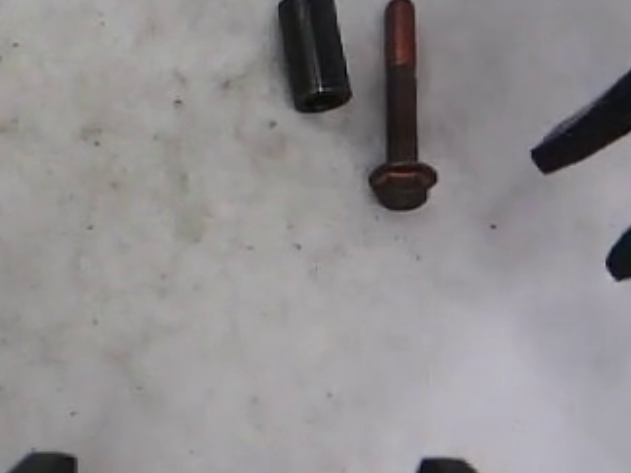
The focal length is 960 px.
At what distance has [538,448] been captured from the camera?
303mm

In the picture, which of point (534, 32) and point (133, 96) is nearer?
point (133, 96)

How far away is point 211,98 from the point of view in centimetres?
28.3

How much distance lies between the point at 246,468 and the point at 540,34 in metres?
0.19

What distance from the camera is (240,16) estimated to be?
0.30 m

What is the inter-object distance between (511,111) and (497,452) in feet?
0.38

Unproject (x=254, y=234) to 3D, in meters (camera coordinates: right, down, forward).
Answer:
(-0.018, -0.001, 0.277)

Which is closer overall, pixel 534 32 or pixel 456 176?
pixel 456 176

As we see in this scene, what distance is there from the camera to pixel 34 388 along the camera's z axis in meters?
0.23

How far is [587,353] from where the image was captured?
32.3 centimetres

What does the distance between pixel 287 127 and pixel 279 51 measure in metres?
0.03

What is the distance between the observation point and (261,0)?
30.2 centimetres

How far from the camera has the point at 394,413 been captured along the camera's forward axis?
283 millimetres

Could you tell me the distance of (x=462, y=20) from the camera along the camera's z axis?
339mm

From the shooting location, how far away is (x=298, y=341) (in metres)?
0.27

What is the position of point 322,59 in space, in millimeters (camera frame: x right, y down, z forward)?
(2, -53, 288)

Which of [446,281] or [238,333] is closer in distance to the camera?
[238,333]

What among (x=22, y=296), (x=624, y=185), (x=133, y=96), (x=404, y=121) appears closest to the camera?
(x=22, y=296)

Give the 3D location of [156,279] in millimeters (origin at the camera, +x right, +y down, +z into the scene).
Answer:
(-43, 12, 259)

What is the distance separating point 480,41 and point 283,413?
6.03 inches

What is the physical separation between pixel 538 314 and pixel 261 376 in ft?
0.34

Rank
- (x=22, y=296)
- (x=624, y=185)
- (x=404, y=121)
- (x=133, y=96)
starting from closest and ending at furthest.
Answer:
1. (x=22, y=296)
2. (x=133, y=96)
3. (x=404, y=121)
4. (x=624, y=185)

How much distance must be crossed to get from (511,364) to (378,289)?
0.167 ft
